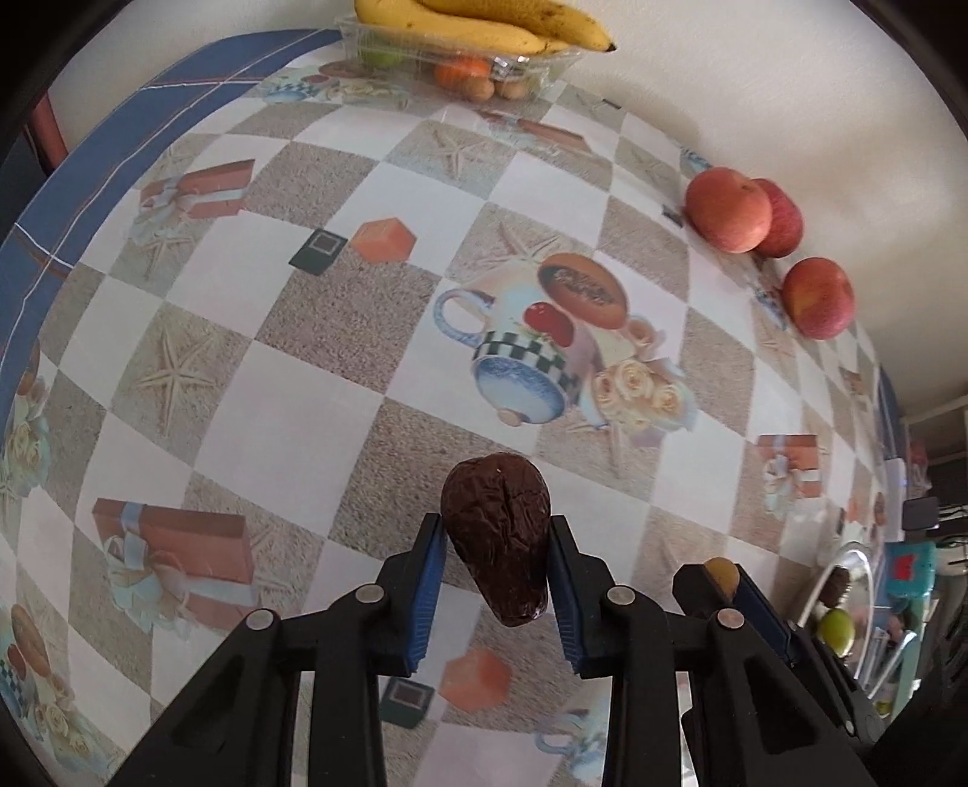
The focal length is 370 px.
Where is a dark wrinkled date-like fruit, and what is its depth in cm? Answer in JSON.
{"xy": [495, 503], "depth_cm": 10.5}
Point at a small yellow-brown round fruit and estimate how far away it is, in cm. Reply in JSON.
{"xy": [724, 572], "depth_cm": 12.9}
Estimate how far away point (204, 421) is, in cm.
12.4
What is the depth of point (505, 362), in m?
0.164
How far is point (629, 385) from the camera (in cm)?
17.8
